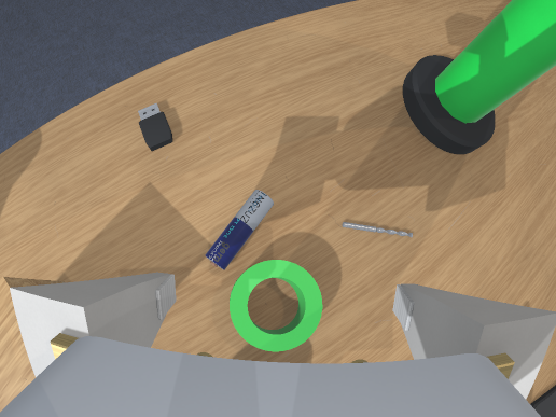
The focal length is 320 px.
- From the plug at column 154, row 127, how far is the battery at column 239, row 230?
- Approx. 8.8 cm
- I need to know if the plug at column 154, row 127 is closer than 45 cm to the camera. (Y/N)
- Y
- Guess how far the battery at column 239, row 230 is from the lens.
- Approx. 18.2 cm
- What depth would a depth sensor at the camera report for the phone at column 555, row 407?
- Approx. 18.9 cm
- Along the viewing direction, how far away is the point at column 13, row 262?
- Approx. 16.7 cm
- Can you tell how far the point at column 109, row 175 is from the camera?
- Approx. 19.1 cm
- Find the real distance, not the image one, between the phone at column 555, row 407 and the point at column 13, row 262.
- Approx. 47.4 cm
